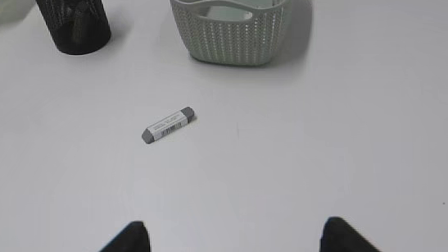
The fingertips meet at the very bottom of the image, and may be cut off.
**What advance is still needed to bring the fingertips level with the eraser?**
around 33.4 cm

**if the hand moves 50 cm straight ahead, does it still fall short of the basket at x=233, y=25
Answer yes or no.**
no

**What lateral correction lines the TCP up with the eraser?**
5.5 cm to the left

